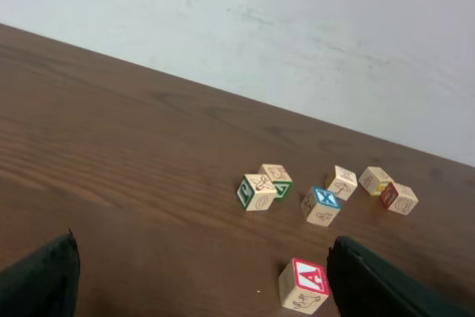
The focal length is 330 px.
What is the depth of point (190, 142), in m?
0.440
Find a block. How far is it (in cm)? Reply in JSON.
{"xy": [341, 183], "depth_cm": 42.5}
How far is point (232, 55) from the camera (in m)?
0.582
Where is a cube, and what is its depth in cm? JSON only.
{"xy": [273, 171], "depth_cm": 39.0}
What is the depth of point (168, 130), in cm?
44.8
